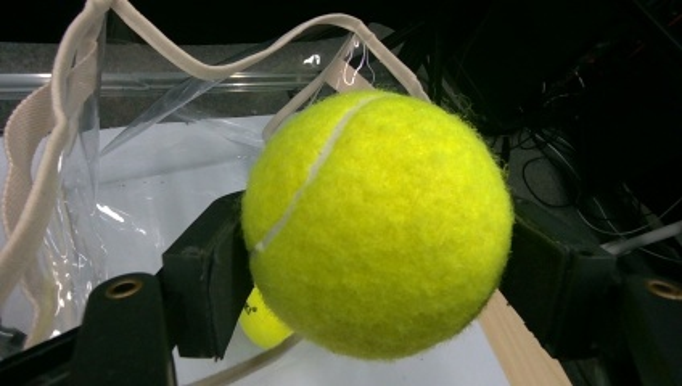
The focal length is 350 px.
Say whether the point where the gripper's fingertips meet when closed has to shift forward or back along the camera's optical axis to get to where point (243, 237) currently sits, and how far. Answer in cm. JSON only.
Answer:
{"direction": "back", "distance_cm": 3.0}

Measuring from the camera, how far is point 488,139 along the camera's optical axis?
1573 mm

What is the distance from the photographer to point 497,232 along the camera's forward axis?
0.071m

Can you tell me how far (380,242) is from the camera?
64 millimetres

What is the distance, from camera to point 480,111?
5.132ft

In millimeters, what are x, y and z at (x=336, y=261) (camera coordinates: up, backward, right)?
(-13, -66, -1)

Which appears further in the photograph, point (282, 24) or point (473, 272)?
point (282, 24)

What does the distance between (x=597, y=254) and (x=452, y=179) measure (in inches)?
1.25

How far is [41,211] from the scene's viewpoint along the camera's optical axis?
0.385 feet

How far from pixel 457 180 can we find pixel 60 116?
152mm

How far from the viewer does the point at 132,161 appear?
346 mm

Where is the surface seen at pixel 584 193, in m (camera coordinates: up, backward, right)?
(-0.006, -1.537, 1.081)

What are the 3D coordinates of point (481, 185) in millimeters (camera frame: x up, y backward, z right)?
(1, -70, 28)

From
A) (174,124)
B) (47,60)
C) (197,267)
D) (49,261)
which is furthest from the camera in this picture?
(47,60)

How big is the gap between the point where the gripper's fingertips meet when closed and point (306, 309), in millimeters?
47

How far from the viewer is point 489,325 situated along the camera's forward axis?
1.316 feet

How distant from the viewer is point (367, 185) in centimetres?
6.5

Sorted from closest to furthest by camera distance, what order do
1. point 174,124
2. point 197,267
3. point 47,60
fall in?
1. point 197,267
2. point 174,124
3. point 47,60

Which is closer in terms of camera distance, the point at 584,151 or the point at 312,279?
the point at 312,279

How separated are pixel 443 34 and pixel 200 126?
47.87 inches

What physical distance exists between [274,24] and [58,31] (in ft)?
1.887

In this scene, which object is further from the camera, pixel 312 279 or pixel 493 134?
pixel 493 134

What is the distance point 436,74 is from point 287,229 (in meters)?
1.462

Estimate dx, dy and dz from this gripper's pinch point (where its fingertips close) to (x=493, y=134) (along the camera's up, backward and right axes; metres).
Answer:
(0.270, -1.470, 0.683)

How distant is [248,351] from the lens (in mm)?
301

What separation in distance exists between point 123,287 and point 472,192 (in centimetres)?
6.9

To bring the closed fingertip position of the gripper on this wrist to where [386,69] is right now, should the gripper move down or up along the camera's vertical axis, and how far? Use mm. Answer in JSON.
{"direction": "up", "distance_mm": 113}
